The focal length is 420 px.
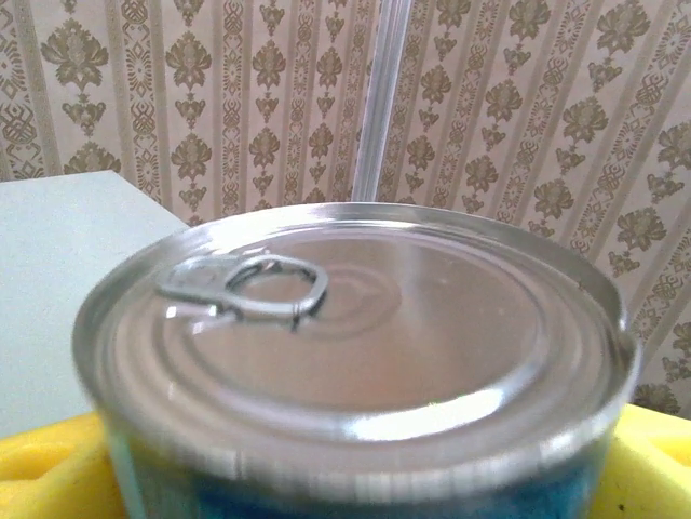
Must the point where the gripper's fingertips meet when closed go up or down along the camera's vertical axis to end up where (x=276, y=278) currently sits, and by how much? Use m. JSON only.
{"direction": "up", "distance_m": 0.030}

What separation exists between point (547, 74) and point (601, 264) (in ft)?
1.086

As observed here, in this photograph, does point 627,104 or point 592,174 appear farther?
point 592,174

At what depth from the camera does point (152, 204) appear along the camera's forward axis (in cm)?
34.7

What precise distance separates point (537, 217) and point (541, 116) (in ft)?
0.579

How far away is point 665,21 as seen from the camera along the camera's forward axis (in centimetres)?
57.6

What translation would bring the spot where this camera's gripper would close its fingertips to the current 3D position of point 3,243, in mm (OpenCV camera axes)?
(-224, -45, 174)

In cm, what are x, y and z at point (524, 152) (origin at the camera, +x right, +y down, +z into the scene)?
(31.2, -19.1, 74.6)

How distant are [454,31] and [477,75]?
92 mm

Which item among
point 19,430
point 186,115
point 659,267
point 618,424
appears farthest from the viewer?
point 659,267

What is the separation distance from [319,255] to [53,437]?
0.233 feet

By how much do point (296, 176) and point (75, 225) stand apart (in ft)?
1.828

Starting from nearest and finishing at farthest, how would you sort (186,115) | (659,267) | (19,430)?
(19,430) < (186,115) < (659,267)

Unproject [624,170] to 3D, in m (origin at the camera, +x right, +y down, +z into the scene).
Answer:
(0.432, -0.141, 0.653)

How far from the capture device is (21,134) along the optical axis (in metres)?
0.471

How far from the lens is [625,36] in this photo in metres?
0.608

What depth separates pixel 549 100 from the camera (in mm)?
696

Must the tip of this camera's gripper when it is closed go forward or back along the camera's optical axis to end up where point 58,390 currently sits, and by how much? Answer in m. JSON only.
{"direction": "forward", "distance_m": 0.086}

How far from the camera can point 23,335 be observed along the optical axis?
20.3 cm

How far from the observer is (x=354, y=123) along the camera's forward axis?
0.892m

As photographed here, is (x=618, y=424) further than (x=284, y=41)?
No

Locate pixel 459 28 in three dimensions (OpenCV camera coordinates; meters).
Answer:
(0.200, -0.419, 0.756)

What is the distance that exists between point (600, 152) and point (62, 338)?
745mm

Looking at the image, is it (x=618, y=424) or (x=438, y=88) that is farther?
(x=438, y=88)

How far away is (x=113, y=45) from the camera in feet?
1.648

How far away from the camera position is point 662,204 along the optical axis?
633 millimetres

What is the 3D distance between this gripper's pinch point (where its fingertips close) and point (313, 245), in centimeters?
5.0
